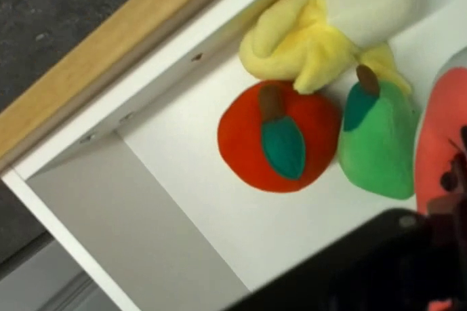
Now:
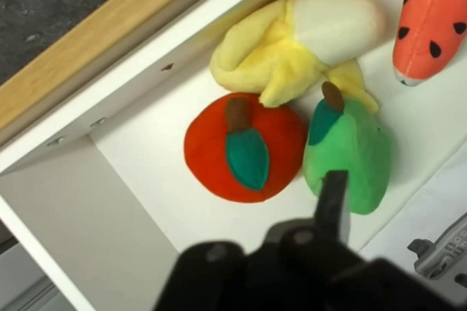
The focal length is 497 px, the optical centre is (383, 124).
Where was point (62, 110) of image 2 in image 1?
[94, 106]
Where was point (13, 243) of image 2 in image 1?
[41, 243]
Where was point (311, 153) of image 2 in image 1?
[346, 139]
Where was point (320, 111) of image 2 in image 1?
[354, 96]
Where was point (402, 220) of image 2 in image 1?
hidden
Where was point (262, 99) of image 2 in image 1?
[297, 86]
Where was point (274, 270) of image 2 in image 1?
on the gripper
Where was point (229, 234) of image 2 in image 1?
[265, 225]
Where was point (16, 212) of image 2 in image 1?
[52, 210]
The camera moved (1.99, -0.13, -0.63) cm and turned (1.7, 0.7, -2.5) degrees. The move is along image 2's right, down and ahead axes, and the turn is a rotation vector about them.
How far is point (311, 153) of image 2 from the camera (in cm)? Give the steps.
In image 1: (346, 139)
Lens distortion: small
Without the rotation = (346, 139) rotated by (-1.7, -0.7, 2.5) degrees = (339, 152)
Parallax in x = 339 - 311 = 28 px
Pixels from centre = 339 - 383 = -44 px
Depth = (focal length * move right - pixels from centre * move ahead) / parallax = (497 * 1.99 - (-44) * (-0.63)) / 28 = (989.03 - 27.72) / 28 = 961.31 / 28 = 34.3 cm
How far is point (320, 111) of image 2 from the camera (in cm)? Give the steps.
In image 1: (354, 96)
Lens distortion: small
Without the rotation = (354, 96) rotated by (-1.7, -0.7, 2.5) degrees = (349, 109)
Parallax in x = 349 - 320 = 29 px
Pixels from centre = 349 - 383 = -34 px
Depth = (focal length * move right - pixels from centre * move ahead) / parallax = (497 * 1.99 - (-34) * (-0.63)) / 29 = (989.03 - 21.42) / 29 = 967.61 / 29 = 33.4 cm
